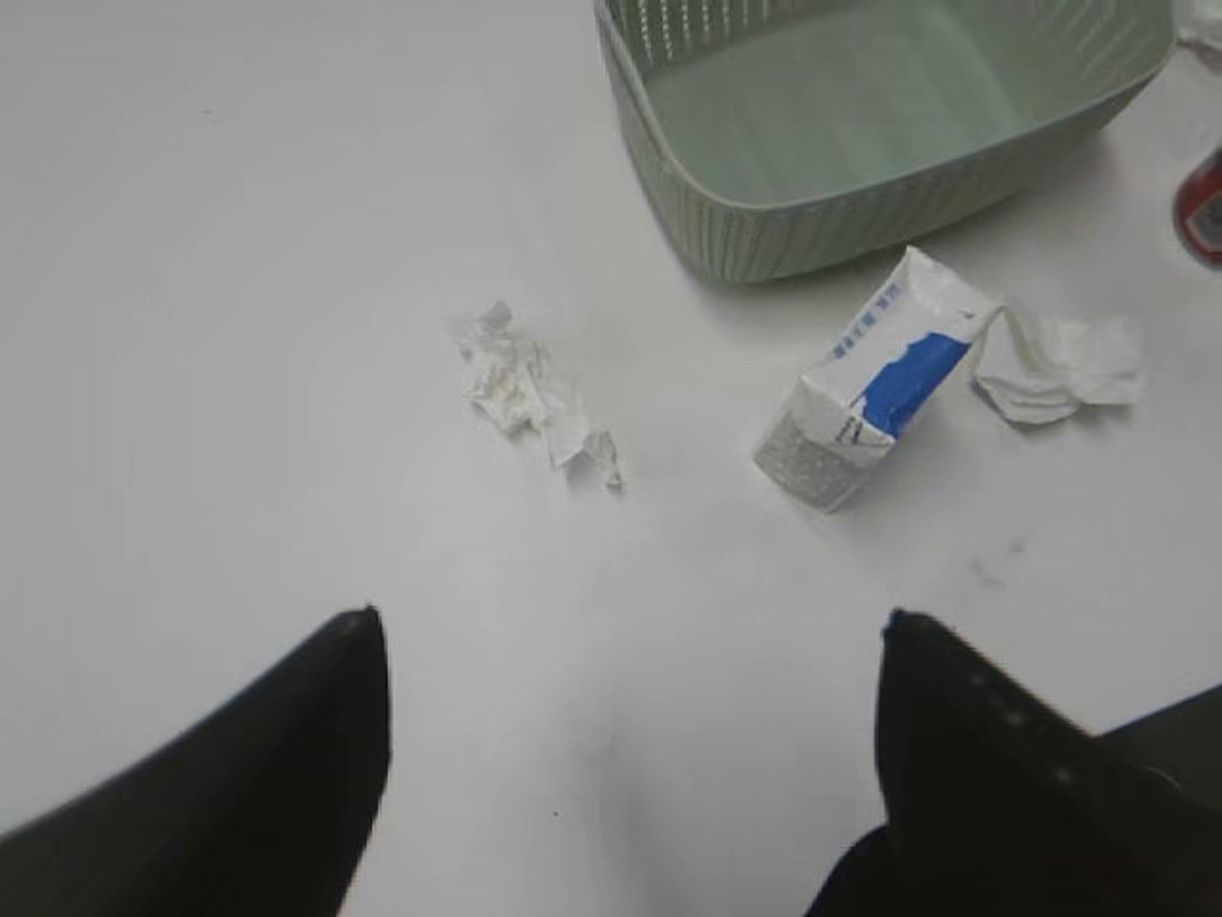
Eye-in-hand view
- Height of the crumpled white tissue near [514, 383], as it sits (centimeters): 4.2
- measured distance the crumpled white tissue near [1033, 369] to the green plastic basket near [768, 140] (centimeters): 16.4
